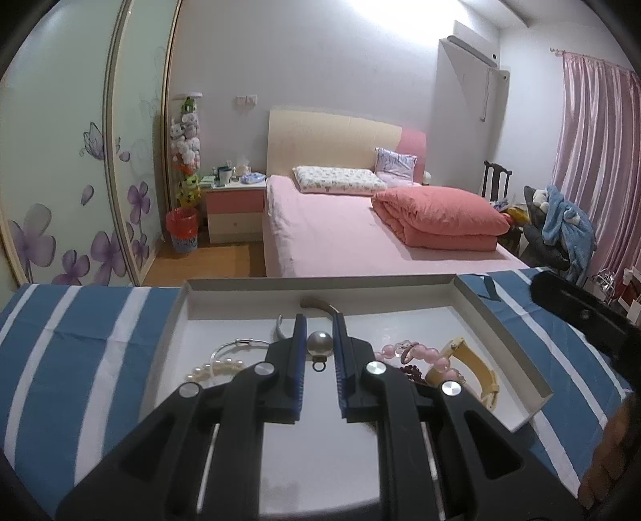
Prompt: Which is farther out, the smooth round pearl pendant near (319,345) or the pink bed near (341,237)?
Response: the pink bed

Prompt: Which is farther out, the spot at (415,183) or the spot at (412,295)?
Response: the spot at (415,183)

Prompt: Which is farther out, the spot at (361,199) or the spot at (456,180)?
Response: the spot at (456,180)

Prompt: Which is farther out, the spot at (375,298) or the spot at (442,190)?
Response: the spot at (442,190)

Prompt: Work out how far the spot at (490,239) is from the camera's viewpoint. Answer in meters.
Response: 1.161m

